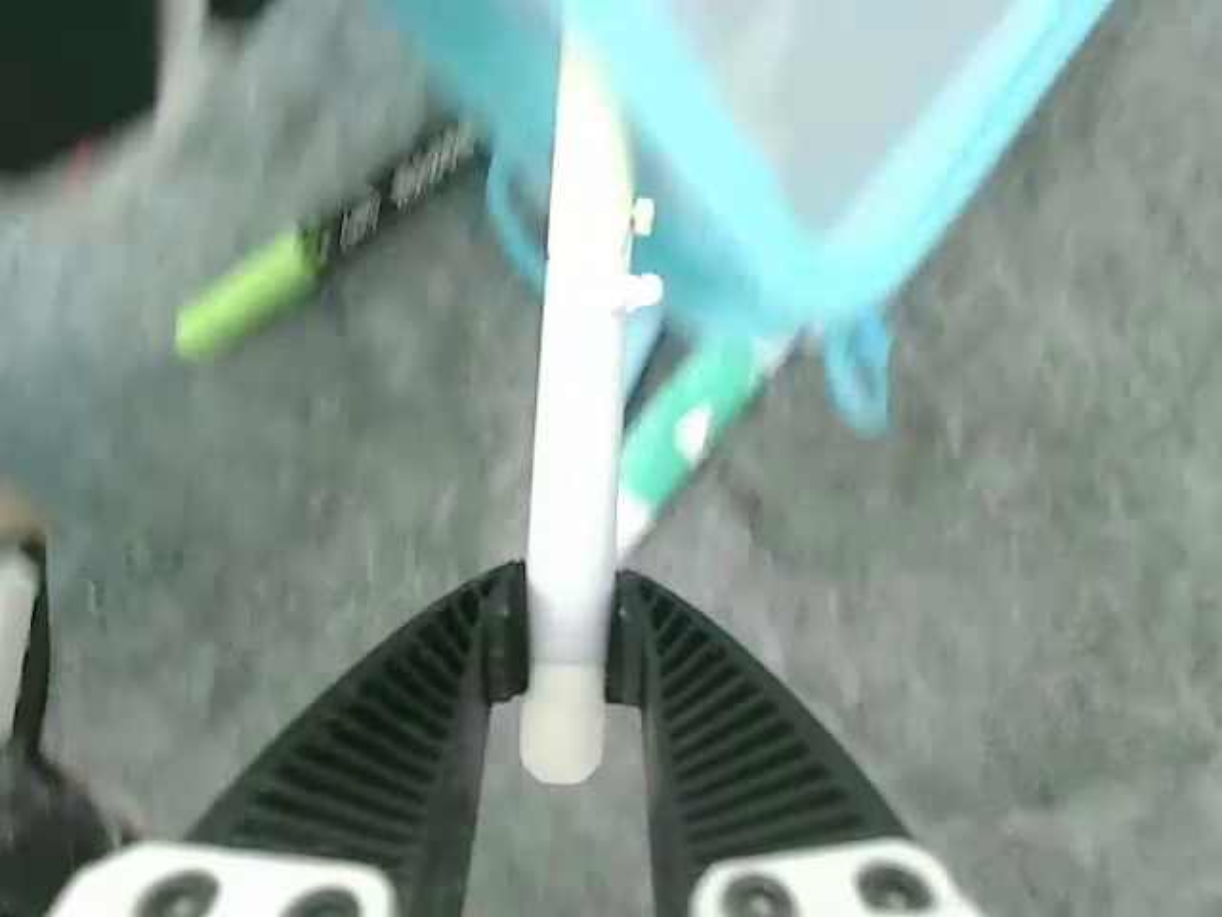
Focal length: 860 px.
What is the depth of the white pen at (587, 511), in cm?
12.5
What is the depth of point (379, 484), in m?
0.240
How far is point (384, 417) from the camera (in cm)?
23.7
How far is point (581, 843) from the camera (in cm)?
26.3
